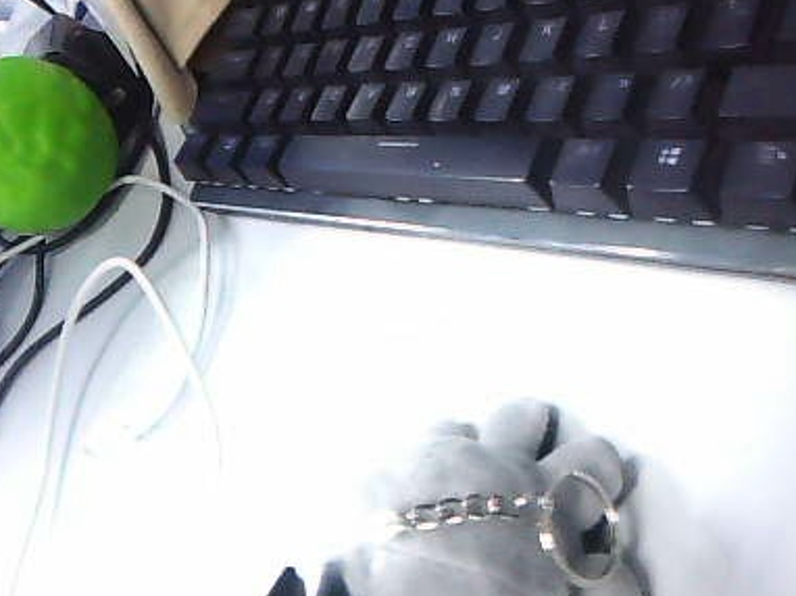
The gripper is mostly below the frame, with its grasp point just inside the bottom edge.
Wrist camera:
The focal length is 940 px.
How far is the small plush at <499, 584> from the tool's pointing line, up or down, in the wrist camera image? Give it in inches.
3.5 down
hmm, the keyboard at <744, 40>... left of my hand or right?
right
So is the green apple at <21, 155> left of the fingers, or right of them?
left
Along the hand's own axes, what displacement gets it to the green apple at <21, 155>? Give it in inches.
6.3 left, 4.5 down and 11.7 forward
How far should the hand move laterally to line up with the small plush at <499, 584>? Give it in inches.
1.1 right
